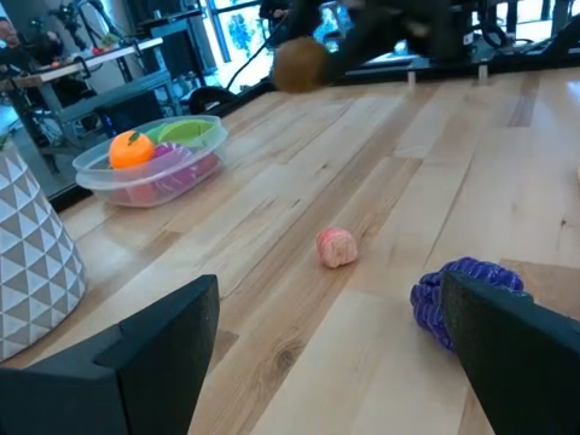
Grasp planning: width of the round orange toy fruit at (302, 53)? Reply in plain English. 1.6 inches, roughly.
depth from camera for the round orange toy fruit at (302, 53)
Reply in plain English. That's 13.1 inches.
